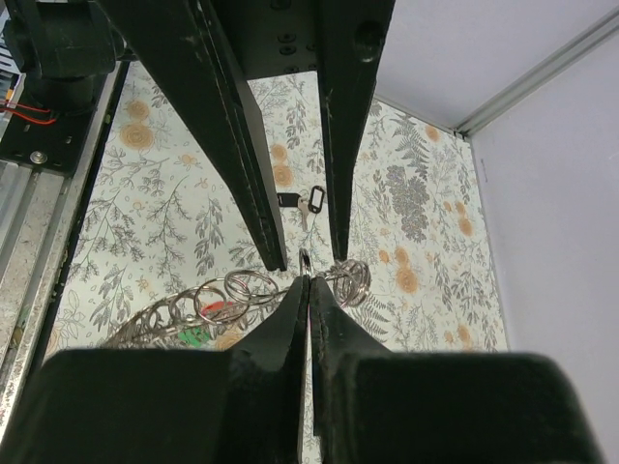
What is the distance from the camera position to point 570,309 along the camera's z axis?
2.075 ft

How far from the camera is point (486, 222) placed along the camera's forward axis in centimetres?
79.6

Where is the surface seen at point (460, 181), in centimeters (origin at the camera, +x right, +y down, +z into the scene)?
(31.4, -11.7, 80.1)

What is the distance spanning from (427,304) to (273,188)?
0.545m

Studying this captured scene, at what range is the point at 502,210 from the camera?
31.15 inches

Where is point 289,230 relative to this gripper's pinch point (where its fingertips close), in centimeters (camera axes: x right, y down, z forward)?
(-3.2, -2.7, 39.1)

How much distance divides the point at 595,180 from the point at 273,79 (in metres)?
0.574

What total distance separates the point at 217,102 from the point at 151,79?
1.610 feet

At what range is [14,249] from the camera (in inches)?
14.58

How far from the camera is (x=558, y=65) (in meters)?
0.723

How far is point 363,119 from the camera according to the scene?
4.26 inches

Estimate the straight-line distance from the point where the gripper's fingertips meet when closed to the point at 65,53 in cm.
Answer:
34.6

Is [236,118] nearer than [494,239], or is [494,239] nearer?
[236,118]

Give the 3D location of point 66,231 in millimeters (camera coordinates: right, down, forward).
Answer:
(-262, -5, 399)

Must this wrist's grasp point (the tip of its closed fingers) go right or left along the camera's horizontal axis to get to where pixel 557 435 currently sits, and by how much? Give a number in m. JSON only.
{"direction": "right", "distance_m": 0.020}

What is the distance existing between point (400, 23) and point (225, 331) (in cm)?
60.3

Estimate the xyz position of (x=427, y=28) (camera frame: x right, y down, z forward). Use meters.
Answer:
(0.208, -0.379, 0.683)

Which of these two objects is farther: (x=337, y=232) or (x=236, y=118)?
(x=337, y=232)

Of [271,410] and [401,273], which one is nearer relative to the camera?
[271,410]

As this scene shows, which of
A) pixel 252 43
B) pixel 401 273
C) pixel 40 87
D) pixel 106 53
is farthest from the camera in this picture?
pixel 401 273

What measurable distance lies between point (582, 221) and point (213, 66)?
736 millimetres

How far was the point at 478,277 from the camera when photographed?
71.6cm

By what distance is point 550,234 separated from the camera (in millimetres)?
689

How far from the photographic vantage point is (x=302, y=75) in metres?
0.669

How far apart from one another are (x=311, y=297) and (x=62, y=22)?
364mm

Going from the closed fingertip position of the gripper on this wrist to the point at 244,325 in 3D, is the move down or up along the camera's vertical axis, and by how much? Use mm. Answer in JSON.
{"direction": "down", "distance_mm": 90}

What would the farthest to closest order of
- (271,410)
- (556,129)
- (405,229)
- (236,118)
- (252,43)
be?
(556,129), (405,229), (252,43), (236,118), (271,410)
